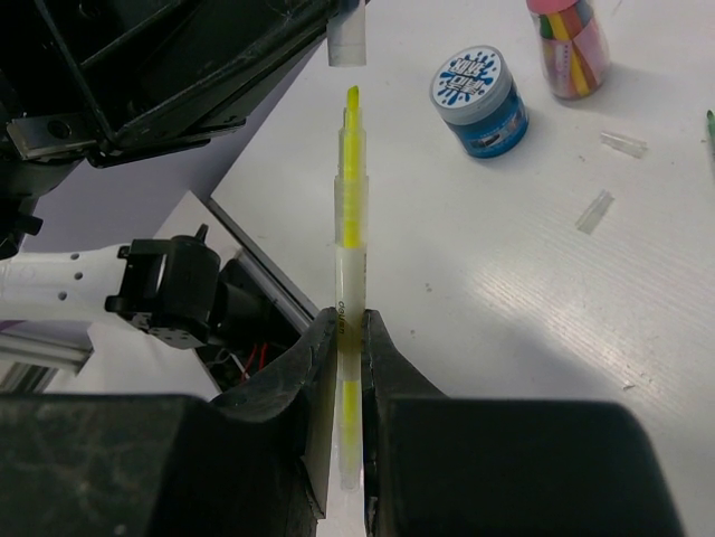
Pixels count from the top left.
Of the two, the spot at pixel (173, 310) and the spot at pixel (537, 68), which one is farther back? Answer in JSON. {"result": "spot at pixel (537, 68)"}
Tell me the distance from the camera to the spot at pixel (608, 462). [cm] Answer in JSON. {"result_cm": 3}
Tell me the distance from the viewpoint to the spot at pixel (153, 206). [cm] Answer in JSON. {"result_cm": 64}
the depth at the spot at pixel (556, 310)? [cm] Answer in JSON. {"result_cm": 31}
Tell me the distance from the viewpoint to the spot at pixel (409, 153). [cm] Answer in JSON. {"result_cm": 45}
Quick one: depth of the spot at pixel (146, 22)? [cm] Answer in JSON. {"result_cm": 12}
